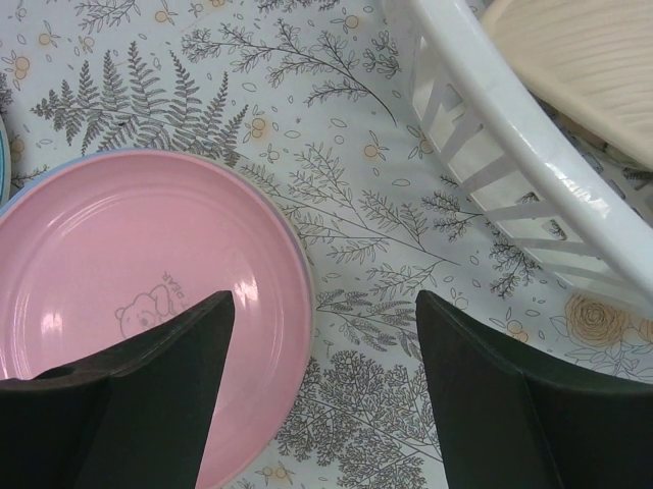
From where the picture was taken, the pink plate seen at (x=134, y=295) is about 10 in away.
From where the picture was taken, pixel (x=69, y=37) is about 11 in away.
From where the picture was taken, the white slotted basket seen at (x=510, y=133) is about 4 in away.
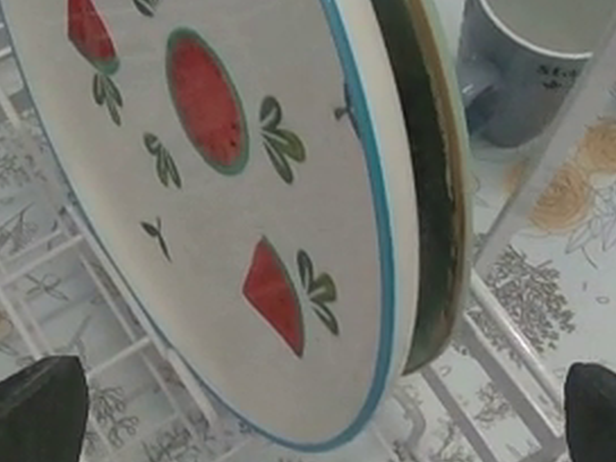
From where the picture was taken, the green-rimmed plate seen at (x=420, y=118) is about 6 in away.
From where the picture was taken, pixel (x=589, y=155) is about 16 in away.
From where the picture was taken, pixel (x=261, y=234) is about 9 in away.
